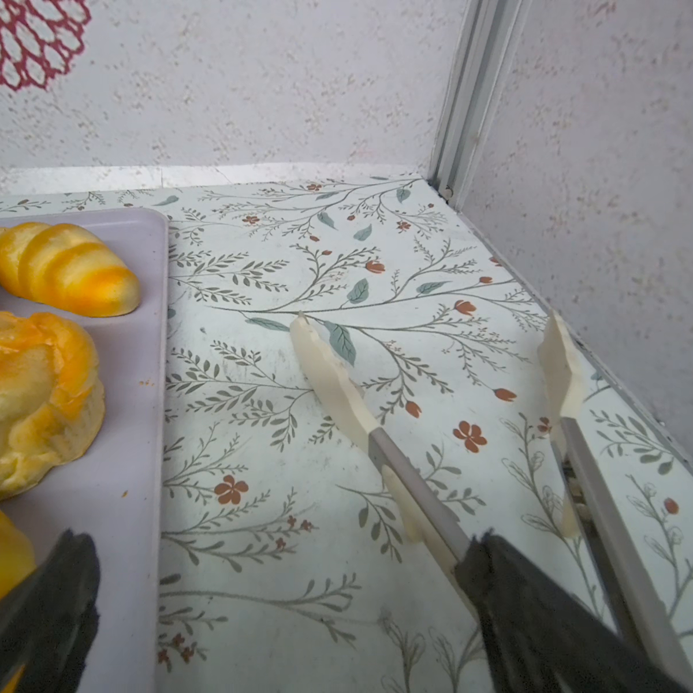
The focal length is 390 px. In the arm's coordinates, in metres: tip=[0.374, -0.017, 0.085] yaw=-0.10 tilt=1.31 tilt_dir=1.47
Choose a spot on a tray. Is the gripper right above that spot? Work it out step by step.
Tray: pixel (99, 496)
Going straight down, the gripper lands at: (288, 643)
Gap right in the image ~ -0.087 m
Gap up in the image ~ 0.052 m
Image right, in the arm's axes = (cos(yaw), sin(yaw)) = (cos(-0.10), sin(-0.10)) = (0.995, -0.100)
Image up, in the arm's axes = (-sin(yaw), cos(yaw)) = (0.100, 0.995)
Move = gap right * image right + gap up * image up = -0.087 * (0.995, -0.100) + 0.052 * (0.100, 0.995) = (-0.081, 0.060) m
Goal = tip + move = (0.374, -0.017) + (-0.081, 0.060) = (0.293, 0.043) m
Distance to move = sqrt((-0.081)**2 + 0.060**2) = 0.101 m
Lined up (within 0.02 m)? 0.101 >= 0.02, so no
